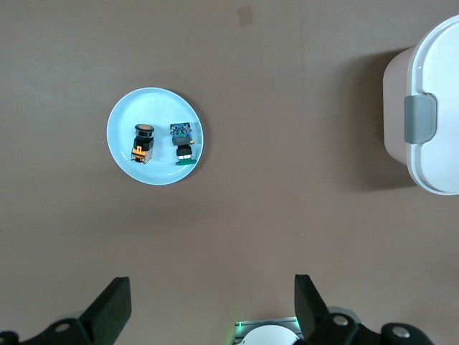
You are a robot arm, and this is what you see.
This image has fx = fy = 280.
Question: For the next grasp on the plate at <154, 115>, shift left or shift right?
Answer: For the plate at <154, 115>, it's left.

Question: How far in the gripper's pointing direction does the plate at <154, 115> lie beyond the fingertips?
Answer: Still 381 mm.

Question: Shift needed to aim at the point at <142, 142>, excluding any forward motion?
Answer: Move the gripper 155 mm left and 92 mm up.

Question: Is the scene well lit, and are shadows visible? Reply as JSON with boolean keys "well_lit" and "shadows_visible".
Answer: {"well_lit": true, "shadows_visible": true}

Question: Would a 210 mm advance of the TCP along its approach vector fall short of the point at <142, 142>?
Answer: Yes.

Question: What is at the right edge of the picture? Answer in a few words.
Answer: white lidded container with grey latch

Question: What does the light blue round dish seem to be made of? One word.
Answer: plastic

